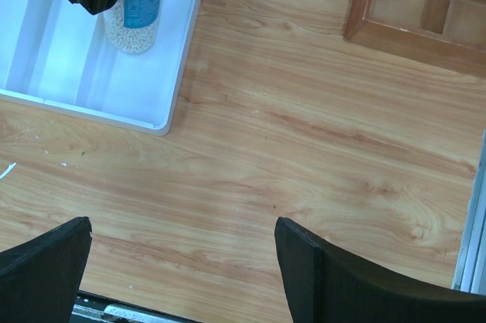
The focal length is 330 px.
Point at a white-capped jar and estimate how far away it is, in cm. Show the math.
Location: (131, 18)
Endpoints: (105, 26), (157, 26)
Size in pixels = 157 − 105 = 52 px
Actual size ≈ 5.7 cm
Distance from the camera = focal length × actual size / size in pixels = 330 × 5.7 / 52 = 36.2 cm
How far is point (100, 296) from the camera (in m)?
0.384
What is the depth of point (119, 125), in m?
0.374
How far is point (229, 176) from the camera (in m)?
0.389
